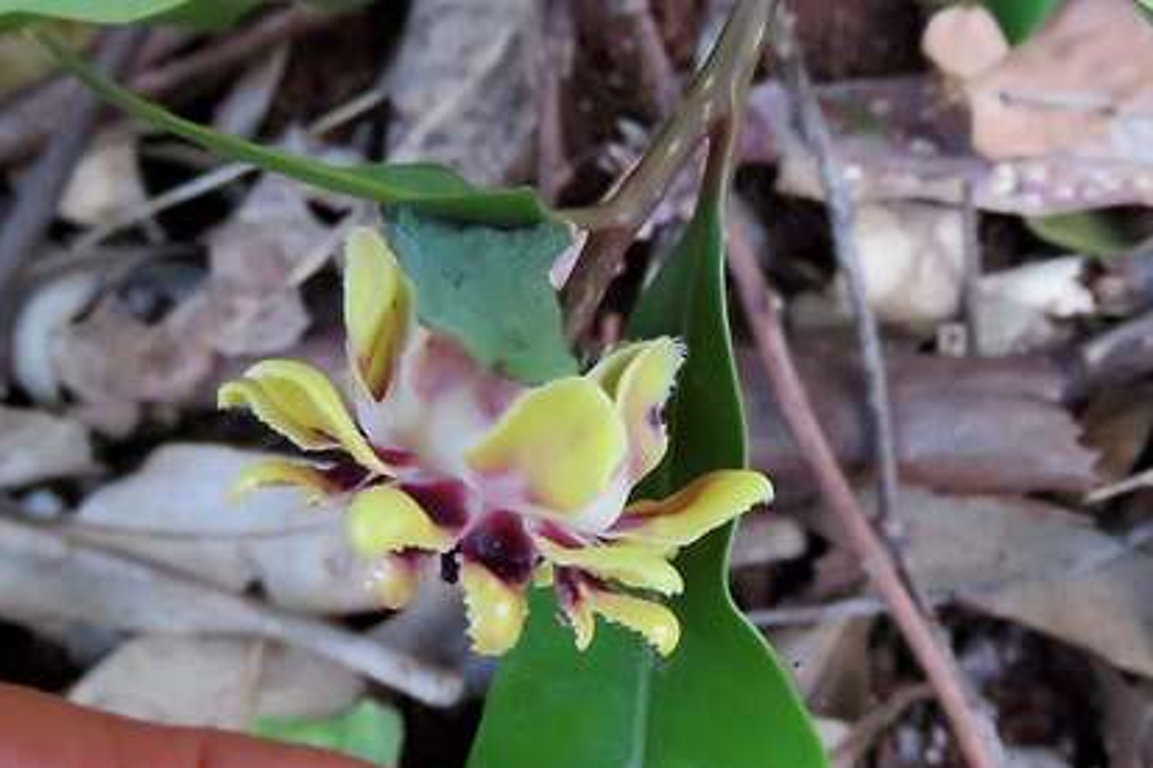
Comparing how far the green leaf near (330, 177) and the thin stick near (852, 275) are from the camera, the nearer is the green leaf.
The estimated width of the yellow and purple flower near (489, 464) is 0.034m.
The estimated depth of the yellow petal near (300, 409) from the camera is 0.223m.
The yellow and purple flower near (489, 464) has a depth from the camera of 0.219m.
